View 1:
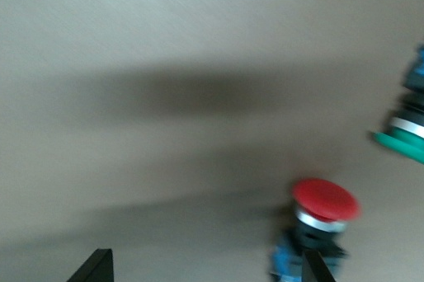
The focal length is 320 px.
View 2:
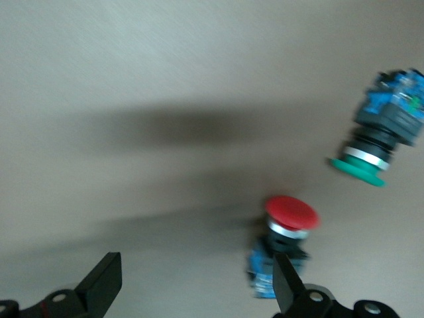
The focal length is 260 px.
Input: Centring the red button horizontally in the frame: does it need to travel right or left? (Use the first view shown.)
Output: left
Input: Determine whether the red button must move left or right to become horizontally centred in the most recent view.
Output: left
